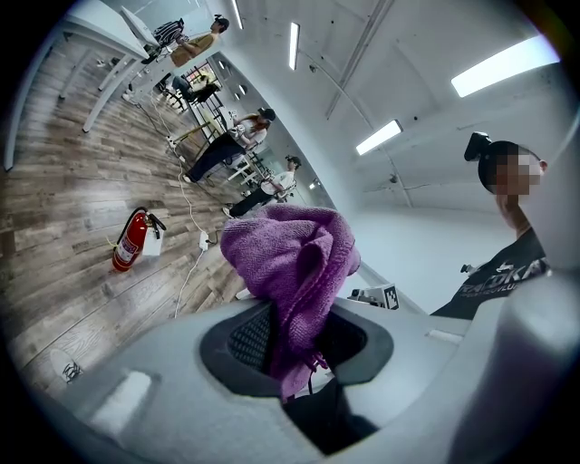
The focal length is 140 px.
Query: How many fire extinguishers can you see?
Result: Just one.
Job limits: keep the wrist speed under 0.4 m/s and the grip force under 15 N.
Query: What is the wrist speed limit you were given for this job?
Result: 0.4 m/s
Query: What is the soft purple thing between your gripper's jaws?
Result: It is a purple cloth, like a small towel.
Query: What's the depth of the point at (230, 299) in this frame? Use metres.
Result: 1.22
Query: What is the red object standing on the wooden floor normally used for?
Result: It is normally used for putting out small fires.
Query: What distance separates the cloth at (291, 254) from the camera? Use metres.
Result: 0.09
